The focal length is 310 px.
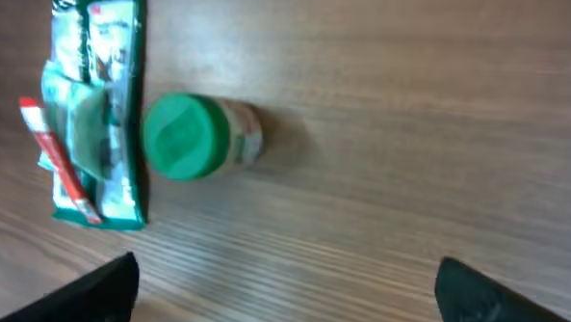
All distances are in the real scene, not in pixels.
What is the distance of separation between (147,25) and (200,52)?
0.08 meters

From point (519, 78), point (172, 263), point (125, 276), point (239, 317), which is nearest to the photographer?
point (125, 276)

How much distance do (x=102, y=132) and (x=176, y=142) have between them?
0.17 m

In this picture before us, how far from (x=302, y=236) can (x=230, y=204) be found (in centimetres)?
8.0

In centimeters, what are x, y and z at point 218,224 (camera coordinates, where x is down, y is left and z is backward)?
(6.5, 6.9, -32.3)

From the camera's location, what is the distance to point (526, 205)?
0.22 m

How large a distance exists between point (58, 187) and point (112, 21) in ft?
0.69

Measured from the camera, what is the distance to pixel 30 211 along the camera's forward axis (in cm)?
43.9

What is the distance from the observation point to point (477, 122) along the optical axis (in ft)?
0.75

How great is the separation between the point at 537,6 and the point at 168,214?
0.37 metres

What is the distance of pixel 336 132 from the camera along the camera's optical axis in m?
0.27

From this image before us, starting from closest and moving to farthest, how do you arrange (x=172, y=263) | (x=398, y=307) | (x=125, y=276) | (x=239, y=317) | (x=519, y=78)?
(x=125, y=276), (x=519, y=78), (x=398, y=307), (x=239, y=317), (x=172, y=263)

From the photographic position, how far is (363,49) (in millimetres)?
254

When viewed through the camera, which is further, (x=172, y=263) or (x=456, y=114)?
(x=172, y=263)

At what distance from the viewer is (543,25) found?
0.686ft

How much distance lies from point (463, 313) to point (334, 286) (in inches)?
8.49

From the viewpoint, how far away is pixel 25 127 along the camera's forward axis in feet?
1.39

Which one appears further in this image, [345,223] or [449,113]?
[345,223]

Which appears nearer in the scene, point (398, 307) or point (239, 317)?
point (398, 307)

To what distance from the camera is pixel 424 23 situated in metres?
0.23

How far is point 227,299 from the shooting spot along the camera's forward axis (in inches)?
12.95

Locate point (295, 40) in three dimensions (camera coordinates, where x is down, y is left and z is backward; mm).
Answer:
(-106, -9, -273)

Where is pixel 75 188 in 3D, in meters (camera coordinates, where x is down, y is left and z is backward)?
(0.030, 0.232, -0.343)
